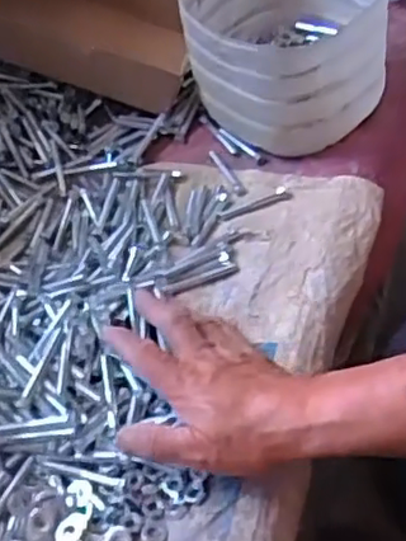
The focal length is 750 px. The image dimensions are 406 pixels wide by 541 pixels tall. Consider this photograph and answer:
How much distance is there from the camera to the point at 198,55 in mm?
633

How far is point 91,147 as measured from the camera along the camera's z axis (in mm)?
701

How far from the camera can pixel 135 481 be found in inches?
18.98

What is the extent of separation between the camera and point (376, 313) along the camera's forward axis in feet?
2.361

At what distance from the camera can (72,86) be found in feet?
2.331

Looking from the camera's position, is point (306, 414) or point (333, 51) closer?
point (306, 414)

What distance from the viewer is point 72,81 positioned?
27.40 inches

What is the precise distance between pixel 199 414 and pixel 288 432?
5.6 cm

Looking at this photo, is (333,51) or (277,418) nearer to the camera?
(277,418)

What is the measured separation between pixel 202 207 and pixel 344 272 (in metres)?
0.130

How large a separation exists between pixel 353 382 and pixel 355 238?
7.11 inches

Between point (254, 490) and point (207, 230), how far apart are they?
22.4cm

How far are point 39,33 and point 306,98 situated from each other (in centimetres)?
24.1

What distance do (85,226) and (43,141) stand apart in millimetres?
114

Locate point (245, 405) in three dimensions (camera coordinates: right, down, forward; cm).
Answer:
(2.6, 8.0, 45.0)

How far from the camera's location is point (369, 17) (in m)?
0.575

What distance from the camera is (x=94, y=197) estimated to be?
0.639m

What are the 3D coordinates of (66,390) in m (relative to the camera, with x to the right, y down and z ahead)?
(-0.090, 0.079, 0.508)

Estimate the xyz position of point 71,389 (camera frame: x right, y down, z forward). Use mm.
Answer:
(-87, 78, 510)

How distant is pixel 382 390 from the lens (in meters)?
0.421
